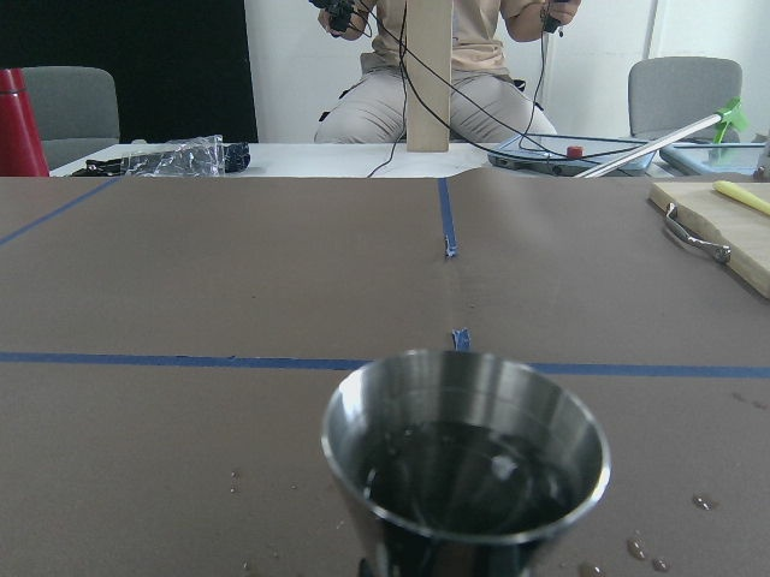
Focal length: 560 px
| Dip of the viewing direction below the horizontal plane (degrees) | 27° |
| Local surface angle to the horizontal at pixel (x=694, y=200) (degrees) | 2° |
